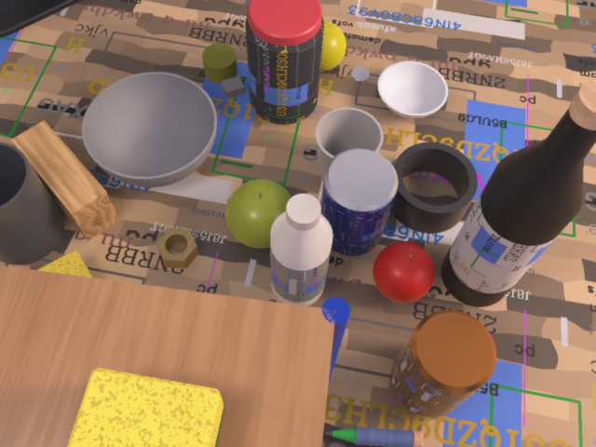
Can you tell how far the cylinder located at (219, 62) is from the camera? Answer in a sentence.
The camera sees the cylinder located at (219, 62) at a depth of 777 millimeters.

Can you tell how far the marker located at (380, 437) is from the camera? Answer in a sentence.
The camera sees the marker located at (380, 437) at a depth of 578 millimeters.

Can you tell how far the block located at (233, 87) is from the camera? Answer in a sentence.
The camera sees the block located at (233, 87) at a depth of 779 millimeters.

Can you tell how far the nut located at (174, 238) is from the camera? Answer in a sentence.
The camera sees the nut located at (174, 238) at a depth of 677 millimeters.

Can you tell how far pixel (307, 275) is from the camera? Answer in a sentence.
The camera sees pixel (307, 275) at a depth of 580 millimeters.

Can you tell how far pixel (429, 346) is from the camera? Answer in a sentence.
The camera sees pixel (429, 346) at a depth of 525 millimeters.

